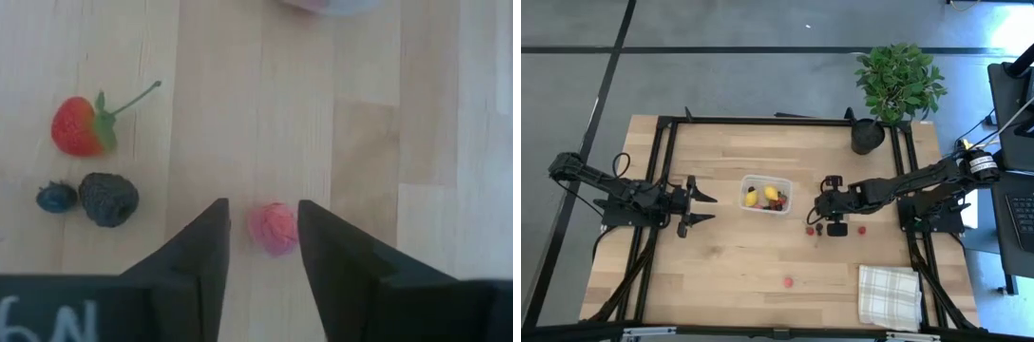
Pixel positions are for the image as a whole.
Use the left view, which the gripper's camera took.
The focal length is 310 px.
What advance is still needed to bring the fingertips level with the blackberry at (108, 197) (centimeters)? roughly 2.7 cm
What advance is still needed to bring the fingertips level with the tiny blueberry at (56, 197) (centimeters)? roughly 2.7 cm
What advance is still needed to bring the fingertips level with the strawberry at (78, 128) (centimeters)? roughly 3.9 cm
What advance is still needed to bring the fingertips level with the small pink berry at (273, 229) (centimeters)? roughly 4.0 cm
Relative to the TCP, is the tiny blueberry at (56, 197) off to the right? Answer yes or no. no
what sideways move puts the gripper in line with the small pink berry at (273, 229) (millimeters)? right 11 mm
